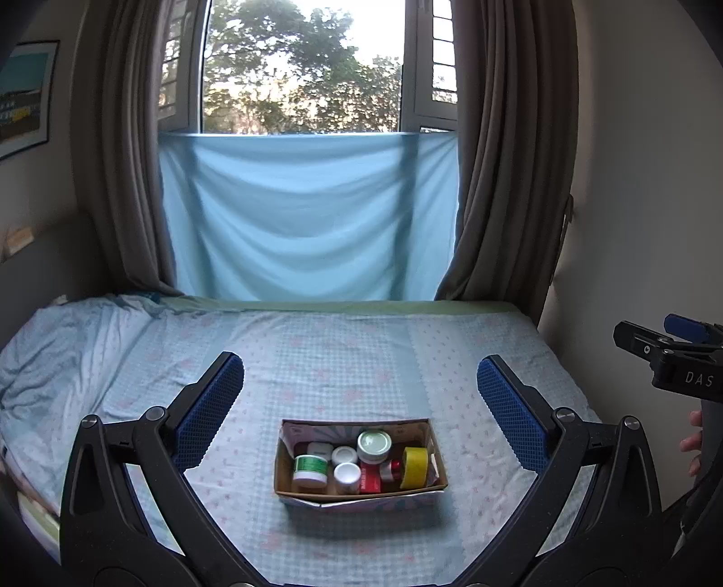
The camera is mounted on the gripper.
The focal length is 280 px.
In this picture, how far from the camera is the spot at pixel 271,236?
1.125 m
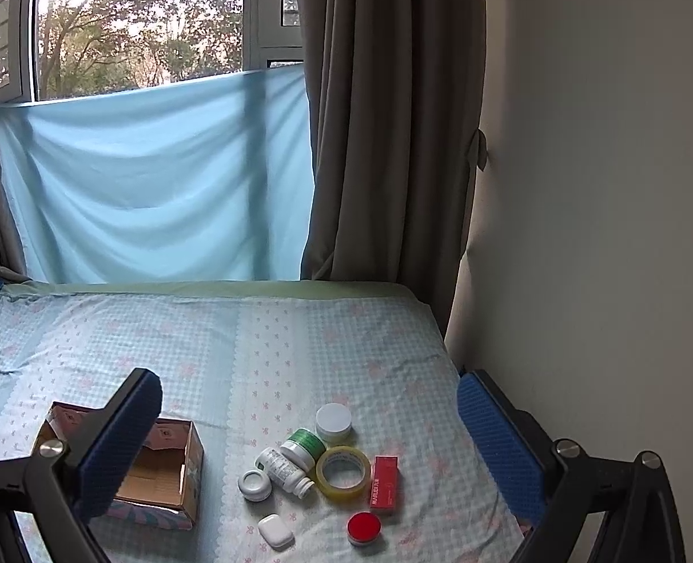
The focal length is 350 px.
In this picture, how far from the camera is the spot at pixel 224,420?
0.637 m
